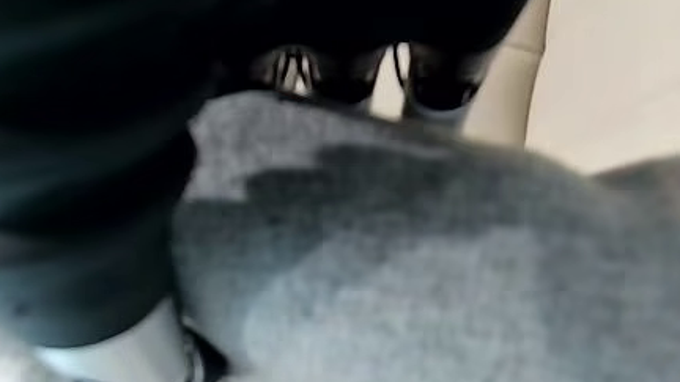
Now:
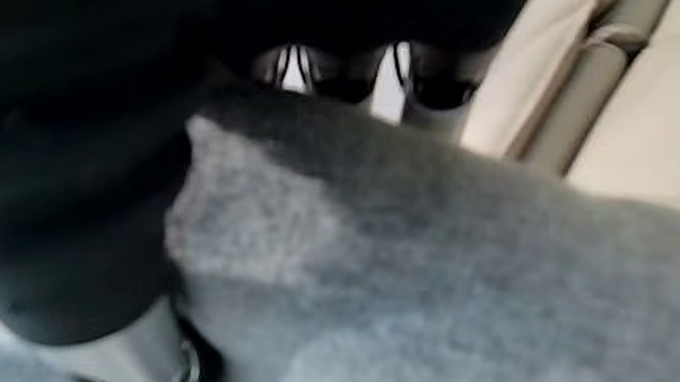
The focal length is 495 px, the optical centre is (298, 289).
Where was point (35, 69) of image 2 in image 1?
on the gripper
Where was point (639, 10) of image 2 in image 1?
out of view
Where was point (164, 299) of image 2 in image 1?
on the gripper
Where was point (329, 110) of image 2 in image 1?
on the gripper
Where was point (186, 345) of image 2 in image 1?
on the gripper
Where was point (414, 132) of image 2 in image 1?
on the gripper
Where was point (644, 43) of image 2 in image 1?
hidden
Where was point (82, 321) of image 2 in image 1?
on the gripper
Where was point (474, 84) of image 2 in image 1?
on the gripper
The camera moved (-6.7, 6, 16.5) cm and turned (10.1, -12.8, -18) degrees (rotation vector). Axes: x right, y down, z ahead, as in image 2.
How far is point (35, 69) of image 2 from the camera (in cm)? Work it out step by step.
In image 1: it moves with the camera, so can't triangulate
Depth by eye ~ 4.5 cm
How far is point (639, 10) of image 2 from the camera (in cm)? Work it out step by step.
In image 1: out of view, so can't triangulate
Depth by eye ~ 58.6 cm
